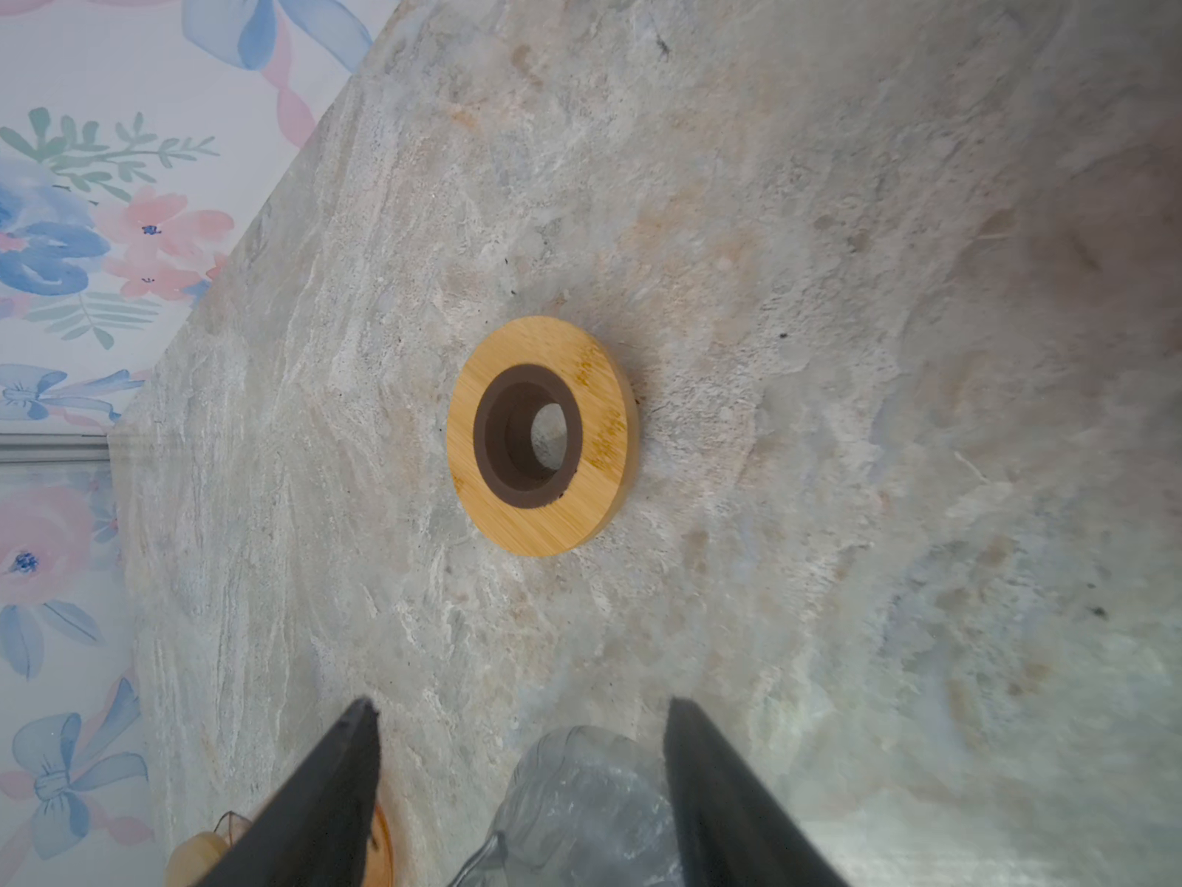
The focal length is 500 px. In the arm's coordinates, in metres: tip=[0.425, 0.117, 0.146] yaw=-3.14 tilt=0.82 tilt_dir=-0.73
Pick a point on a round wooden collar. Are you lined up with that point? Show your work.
Round wooden collar: at (541, 509)
Spot straight below the gripper: (720, 590)
Offset right in the image ≈ -0.067 m
Offset up in the image ≈ 0.028 m
Image right, in the arm's axes = (cos(yaw), sin(yaw)) = (cos(-3.14), sin(-3.14)) = (-1.000, -0.002)
Image up, in the arm's axes = (-sin(yaw), cos(yaw)) = (0.002, -1.000)
Move = offset right · image right + offset up · image up = -0.067 · (-1.000, -0.002) + 0.028 · (0.002, -1.000) = (0.067, -0.028) m
New position = tip + move = (0.425, 0.117) + (0.067, -0.028) = (0.492, 0.089) m
Length of the move = √(0.067² + (-0.028)²) = 0.073 m
Lined up (within 0.02 m)? 0.073 ≥ 0.02, so no
